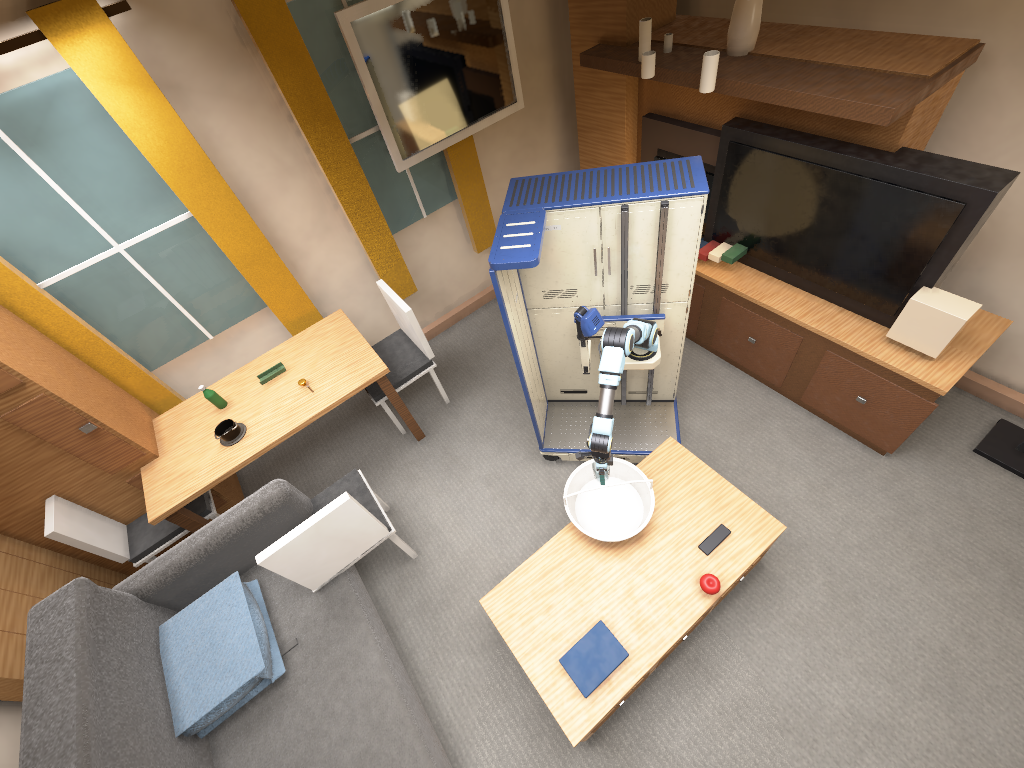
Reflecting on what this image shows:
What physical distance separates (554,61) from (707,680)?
3631 millimetres

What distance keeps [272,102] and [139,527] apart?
91.64 inches

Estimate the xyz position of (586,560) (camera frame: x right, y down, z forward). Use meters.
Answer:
(0.318, 0.753, 1.892)

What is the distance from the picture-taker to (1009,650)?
5.773 feet

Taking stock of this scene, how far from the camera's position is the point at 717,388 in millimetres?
2750

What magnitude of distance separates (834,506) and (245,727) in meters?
2.799

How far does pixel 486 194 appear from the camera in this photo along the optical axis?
3.094 metres

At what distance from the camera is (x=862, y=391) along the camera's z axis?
85.90 inches

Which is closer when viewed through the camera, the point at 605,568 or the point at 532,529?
the point at 605,568

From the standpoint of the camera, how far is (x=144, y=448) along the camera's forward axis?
7.336 feet

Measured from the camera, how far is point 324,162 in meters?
2.384

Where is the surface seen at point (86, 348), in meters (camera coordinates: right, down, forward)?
(-2.128, -0.178, 2.217)

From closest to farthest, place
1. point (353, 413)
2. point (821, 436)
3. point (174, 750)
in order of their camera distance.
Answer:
point (174, 750) → point (821, 436) → point (353, 413)

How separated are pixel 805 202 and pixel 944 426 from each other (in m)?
1.440

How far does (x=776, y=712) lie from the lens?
1779mm

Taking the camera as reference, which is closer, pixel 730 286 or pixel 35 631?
pixel 35 631

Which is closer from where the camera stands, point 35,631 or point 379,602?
point 35,631

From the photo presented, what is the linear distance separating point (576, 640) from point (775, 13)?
3.069 meters

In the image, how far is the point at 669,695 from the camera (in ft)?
6.158

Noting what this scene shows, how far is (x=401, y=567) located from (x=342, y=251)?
195.8 centimetres

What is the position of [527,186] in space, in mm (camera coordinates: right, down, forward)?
(63, -807, 1812)

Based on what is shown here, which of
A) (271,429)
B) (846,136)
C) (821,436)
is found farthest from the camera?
(821,436)

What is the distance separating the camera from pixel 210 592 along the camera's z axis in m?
1.948
